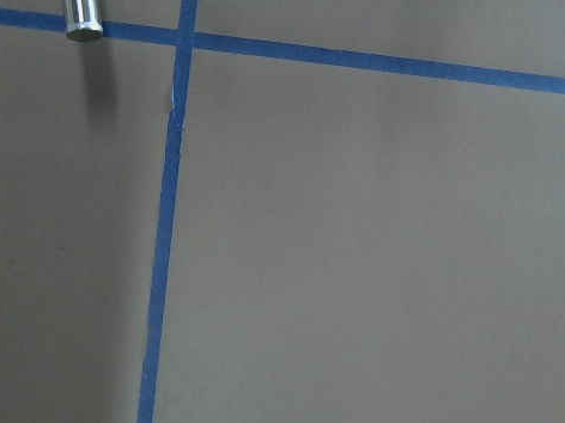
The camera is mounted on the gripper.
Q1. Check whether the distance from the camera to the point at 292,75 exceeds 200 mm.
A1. yes

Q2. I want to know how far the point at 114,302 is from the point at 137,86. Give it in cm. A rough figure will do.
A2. Roughly 14 cm in a straight line.

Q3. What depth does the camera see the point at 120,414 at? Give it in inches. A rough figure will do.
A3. It's about 14 in away.

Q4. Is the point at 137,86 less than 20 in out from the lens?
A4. yes

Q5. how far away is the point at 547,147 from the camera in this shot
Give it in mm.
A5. Roughly 364 mm from the viewpoint.

